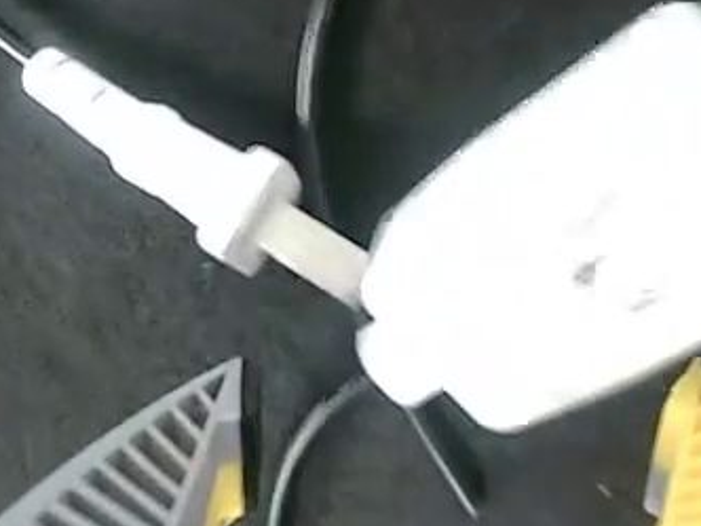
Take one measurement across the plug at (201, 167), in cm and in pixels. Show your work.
Actual size ~ 5.0 cm
Endpoints: (83, 64), (355, 301)
Apparent size = sqrt((355 - 83)**2 + (301 - 64)**2) = 361 px
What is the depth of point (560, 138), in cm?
10.2
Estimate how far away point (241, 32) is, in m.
0.137
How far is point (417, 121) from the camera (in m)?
0.133
